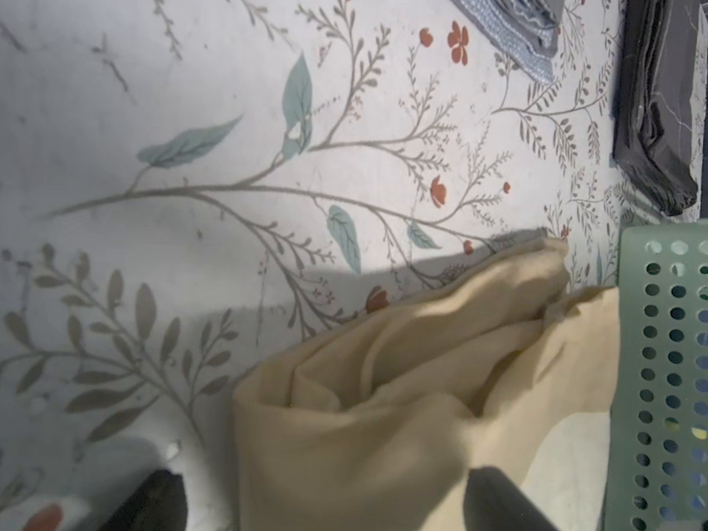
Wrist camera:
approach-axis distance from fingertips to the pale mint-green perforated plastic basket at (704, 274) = 18.6 cm
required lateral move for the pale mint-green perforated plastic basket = Right
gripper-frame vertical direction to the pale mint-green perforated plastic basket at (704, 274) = Down
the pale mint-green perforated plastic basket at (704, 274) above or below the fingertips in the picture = Above
